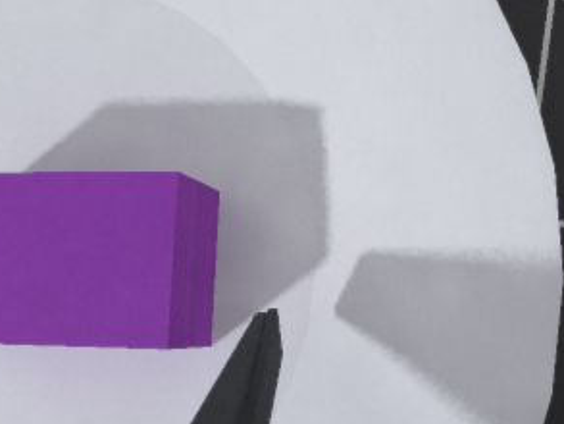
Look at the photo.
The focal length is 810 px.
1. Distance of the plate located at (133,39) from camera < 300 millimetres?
yes
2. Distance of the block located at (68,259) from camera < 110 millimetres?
no
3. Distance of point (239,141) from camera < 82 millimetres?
no
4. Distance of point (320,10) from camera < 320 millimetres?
yes
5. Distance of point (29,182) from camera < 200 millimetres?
yes
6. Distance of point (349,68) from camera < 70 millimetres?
no
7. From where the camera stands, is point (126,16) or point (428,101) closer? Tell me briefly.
Pretty sure it's point (428,101).
